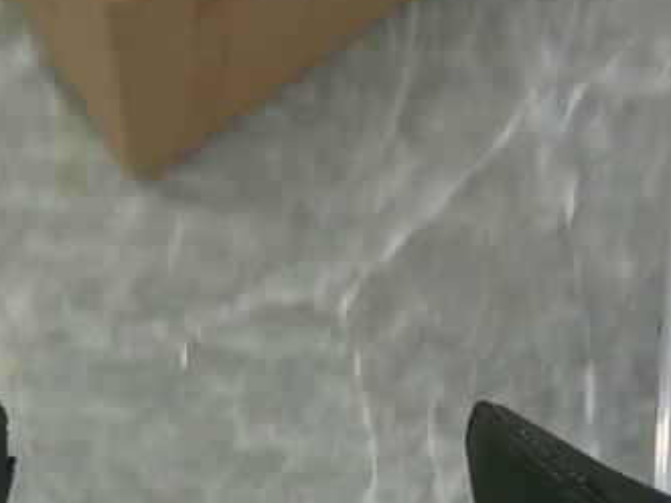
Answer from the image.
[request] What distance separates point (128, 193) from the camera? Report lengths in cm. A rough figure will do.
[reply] Close to 42 centimetres.
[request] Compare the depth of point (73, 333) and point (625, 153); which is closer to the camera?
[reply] Should be point (73, 333).
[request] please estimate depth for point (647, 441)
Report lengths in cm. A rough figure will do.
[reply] 44 centimetres.
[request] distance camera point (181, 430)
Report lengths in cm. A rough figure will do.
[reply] 39 centimetres, roughly.
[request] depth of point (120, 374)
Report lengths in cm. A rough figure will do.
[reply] Roughly 39 centimetres from the viewpoint.
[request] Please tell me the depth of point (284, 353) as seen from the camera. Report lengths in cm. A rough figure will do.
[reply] About 41 centimetres.
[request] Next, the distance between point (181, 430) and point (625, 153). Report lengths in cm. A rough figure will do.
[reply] I'd say 30 centimetres.
